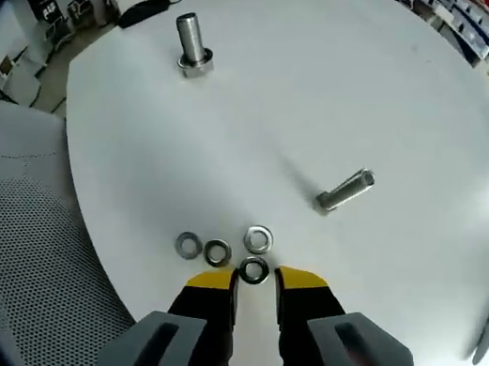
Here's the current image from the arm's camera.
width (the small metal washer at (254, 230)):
0.7 inches.
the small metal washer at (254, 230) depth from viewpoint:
5.1 inches.
